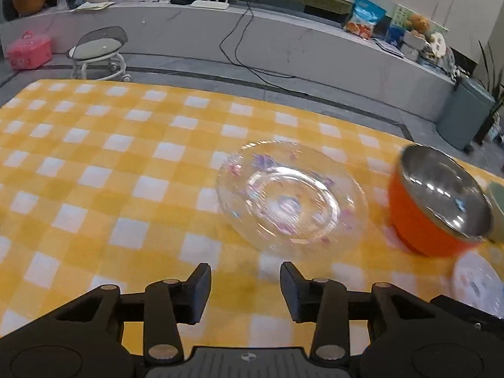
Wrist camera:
Is the small plate at pixel (294, 202) on the right-hand or left-hand side of the grey bin at pixel (467, 108) in this picture?
Left.
Would a finger opening of 8.6 cm be too small for the small plate at pixel (294, 202)? (Y/N)
Y.
The grey bin at pixel (467, 108) is fixed in place. Closer to the camera or farther from it: which way does the small plate at pixel (294, 202) have to go to reach it?
Farther.
Looking at the frame, which way is the grey bin at pixel (467, 108) from the small plate at pixel (294, 202), up or down?
Up.
